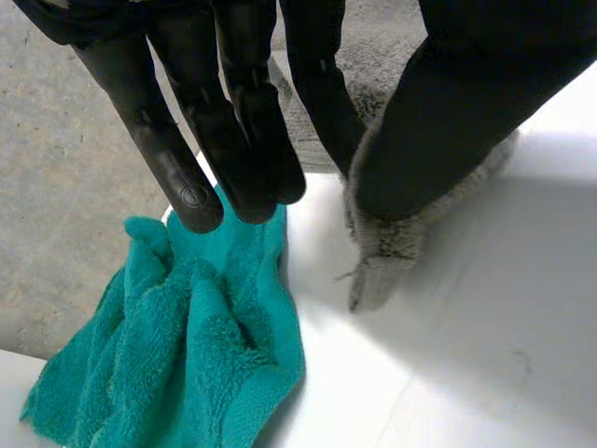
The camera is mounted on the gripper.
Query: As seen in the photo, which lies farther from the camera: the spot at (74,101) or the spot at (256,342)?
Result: the spot at (74,101)
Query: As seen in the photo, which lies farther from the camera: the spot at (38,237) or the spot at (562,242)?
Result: the spot at (38,237)
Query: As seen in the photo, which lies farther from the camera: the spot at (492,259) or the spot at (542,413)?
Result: the spot at (492,259)
